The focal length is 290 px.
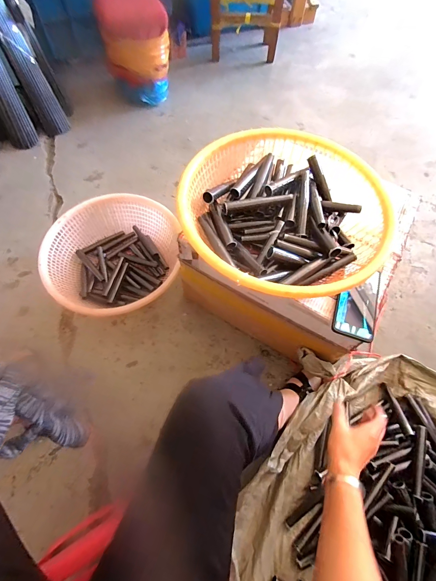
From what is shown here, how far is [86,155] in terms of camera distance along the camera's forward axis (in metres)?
1.186

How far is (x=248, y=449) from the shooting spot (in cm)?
35.1

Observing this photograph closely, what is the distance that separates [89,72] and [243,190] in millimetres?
1207

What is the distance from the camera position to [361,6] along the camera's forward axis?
1.786m

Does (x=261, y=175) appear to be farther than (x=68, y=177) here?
No

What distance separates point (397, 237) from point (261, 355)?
1.486ft

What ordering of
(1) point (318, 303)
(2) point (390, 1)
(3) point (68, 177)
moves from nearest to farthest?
(1) point (318, 303), (3) point (68, 177), (2) point (390, 1)

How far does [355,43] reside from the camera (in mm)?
1557

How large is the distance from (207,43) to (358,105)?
79.0 cm

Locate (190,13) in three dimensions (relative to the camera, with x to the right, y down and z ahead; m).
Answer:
(-0.127, -1.273, 1.323)

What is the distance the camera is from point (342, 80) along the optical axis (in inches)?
55.60

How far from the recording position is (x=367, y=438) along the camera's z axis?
465mm

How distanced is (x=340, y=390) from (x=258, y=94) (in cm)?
138.5

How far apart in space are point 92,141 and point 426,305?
140.2 cm

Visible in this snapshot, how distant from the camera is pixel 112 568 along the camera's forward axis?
0.367 metres

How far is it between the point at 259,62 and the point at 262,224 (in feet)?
4.427

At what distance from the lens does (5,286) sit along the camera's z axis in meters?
0.919

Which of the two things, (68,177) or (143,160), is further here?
(143,160)

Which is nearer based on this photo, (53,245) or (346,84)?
(53,245)

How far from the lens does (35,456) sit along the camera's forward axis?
69.4 centimetres

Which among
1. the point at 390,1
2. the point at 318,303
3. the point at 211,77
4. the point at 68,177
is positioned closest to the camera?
the point at 318,303

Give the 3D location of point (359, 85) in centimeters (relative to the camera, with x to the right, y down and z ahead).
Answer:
(68.6, -99.3, 139.6)

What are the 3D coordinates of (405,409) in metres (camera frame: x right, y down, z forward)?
(0.487, 0.308, 0.748)
